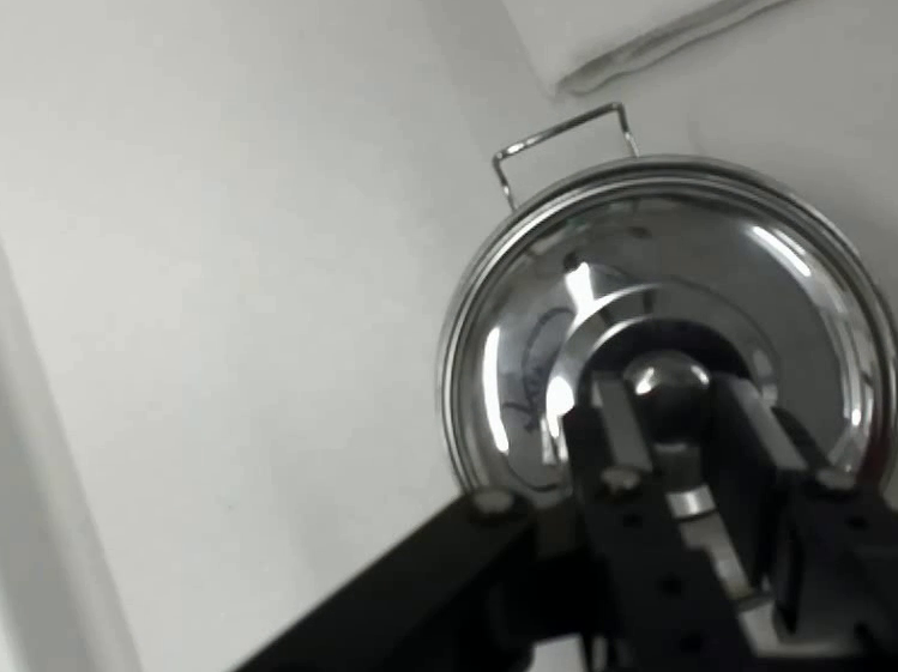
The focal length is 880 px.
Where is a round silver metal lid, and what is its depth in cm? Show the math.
Position in the image: (666, 243)
Opposite edges: (443, 336), (887, 312)
Size in pixels = sqrt((887 - 443)^2 + (336 - 312)^2) = 445 px
Actual size ≈ 9.9 cm
Distance = focal length * actual size / size in pixels = 880 * 9.9 / 445 = 19.6 cm
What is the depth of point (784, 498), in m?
0.135
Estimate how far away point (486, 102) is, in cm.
24.4
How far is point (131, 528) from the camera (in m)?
0.250
